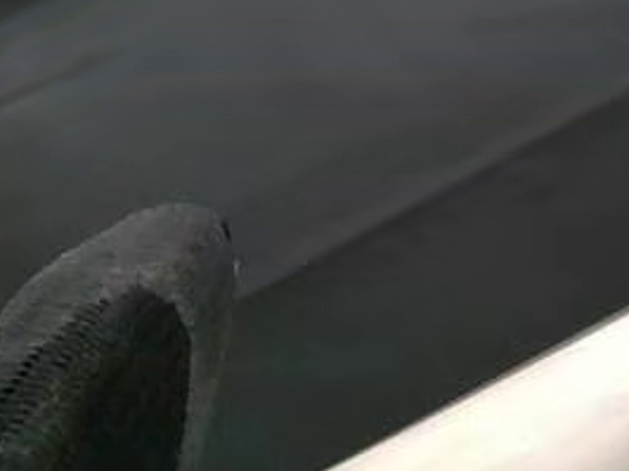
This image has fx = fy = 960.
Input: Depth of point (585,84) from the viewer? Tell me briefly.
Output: Point (585,84) sits about 35.9 centimeters away.
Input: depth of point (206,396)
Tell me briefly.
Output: Roughly 9.1 centimeters.
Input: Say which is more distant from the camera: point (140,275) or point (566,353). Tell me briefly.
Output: Point (566,353) sits farther back.
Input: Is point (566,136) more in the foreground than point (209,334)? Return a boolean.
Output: False
